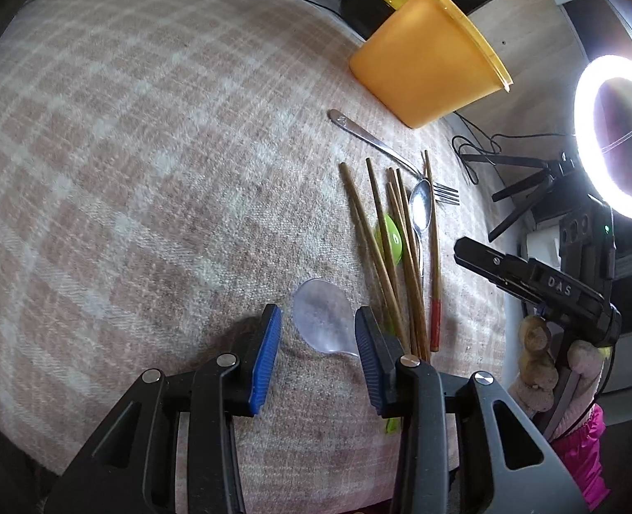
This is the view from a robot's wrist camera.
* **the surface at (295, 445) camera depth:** 5 inches.
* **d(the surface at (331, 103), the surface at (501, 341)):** 16 inches.
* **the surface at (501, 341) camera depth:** 12 inches.
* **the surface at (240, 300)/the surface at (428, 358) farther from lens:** The surface at (428, 358).
